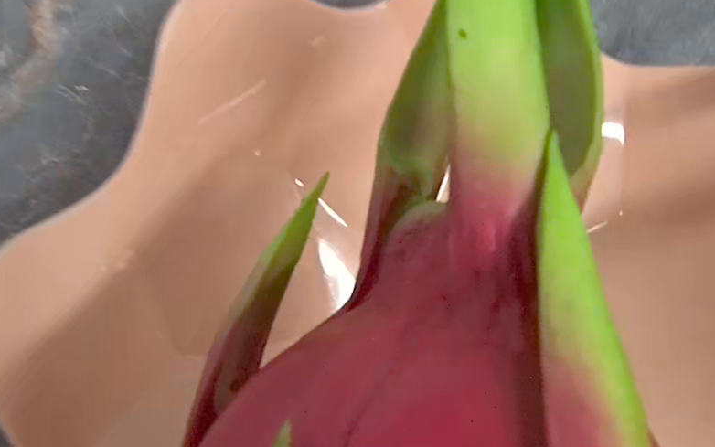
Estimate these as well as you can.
[request] Say how far the spot at (221, 245) is from the spot at (178, 224). Give it in cm.
[reply] They're about 1.6 centimetres apart.
[request] camera-to-spot at (165, 434) minus camera-to-spot at (560, 318)? Give it in cm.
[reply] My estimate is 10.0 centimetres.
[request] Are the camera and the spot at (519, 105) less than 13 centimetres apart?
[reply] Yep
[request] I'm trying to tell which is farther from the camera, the spot at (490, 37) or the spot at (221, 245).
[reply] I think the spot at (221, 245).
